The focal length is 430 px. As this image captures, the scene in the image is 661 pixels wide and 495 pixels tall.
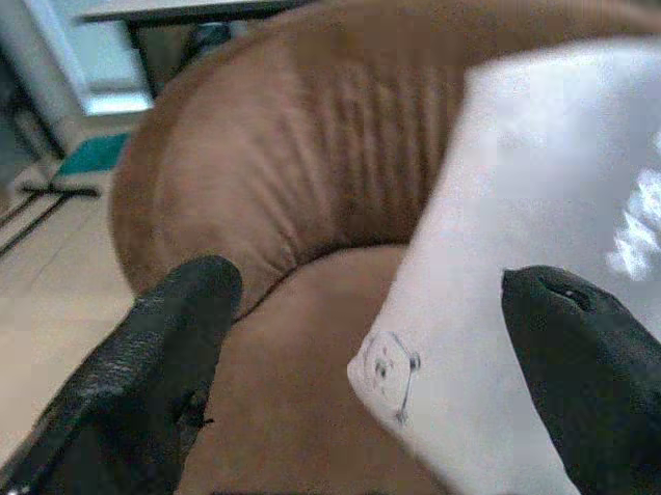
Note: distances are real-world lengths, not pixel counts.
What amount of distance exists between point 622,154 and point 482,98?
154 mm

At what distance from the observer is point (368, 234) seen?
714 millimetres

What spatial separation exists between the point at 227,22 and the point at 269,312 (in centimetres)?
56.1

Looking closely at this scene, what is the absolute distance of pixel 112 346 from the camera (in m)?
0.066

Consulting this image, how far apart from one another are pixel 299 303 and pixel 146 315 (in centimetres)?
56.8

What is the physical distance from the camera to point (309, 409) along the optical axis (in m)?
0.489

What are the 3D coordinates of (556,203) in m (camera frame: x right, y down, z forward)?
(0.170, -0.033, 0.314)

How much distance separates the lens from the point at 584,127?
0.319m

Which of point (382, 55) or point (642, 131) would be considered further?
point (382, 55)

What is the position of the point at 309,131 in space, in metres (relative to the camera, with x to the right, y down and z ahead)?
(-0.030, -0.172, 0.625)

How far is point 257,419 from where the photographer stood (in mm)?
491

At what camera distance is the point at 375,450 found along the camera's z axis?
1.465ft

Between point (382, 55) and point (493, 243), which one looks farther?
point (382, 55)

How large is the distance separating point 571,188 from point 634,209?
43 mm

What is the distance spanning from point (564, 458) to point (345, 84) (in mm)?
608

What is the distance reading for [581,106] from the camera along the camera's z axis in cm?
32.7

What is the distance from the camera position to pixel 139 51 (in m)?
0.860

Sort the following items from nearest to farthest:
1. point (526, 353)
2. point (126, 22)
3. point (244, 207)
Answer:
point (526, 353), point (244, 207), point (126, 22)

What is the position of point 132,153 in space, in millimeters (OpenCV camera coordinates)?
(-253, -121, 541)

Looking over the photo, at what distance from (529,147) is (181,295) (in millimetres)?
339

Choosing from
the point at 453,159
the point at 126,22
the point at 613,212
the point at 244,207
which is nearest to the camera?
the point at 613,212

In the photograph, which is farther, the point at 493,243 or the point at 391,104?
the point at 391,104

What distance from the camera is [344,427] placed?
1.537ft
